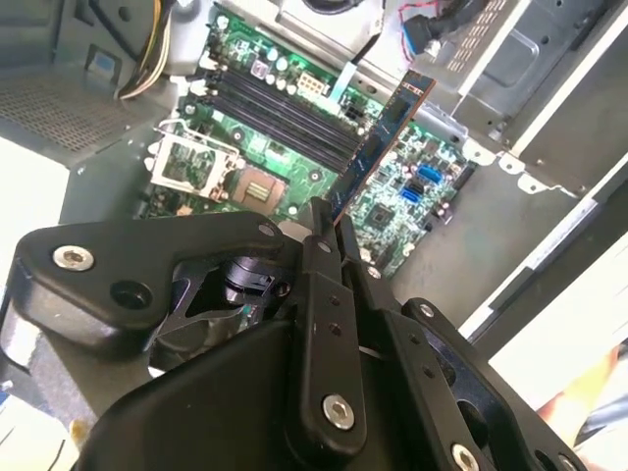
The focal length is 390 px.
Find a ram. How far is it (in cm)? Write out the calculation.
Position in the image: (378, 147)
Edges: (333, 206), (422, 75)
Span in pixels = √((422 − 333)² + (206 − 75)²) = 158 px
True span ≈ 5.8 cm
Distance = focal length × true span / span in pixels = 390 × 5.8 / 158 = 14.3 cm
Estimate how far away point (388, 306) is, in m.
0.109
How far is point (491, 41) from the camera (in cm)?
17.7
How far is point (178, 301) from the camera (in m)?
0.090
